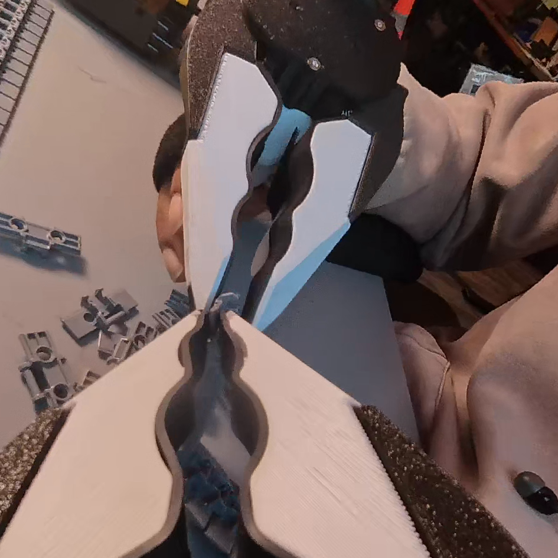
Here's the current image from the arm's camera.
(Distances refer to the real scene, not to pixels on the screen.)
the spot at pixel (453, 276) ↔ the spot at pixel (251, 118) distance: 105 in.
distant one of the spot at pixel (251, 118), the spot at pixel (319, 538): The spot at pixel (251, 118).
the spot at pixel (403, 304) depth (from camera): 19 in.
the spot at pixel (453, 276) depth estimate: 106 in.
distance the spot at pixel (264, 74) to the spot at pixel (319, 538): 7 in.
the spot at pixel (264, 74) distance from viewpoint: 8 in.
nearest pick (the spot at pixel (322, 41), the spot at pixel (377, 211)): The spot at pixel (322, 41).
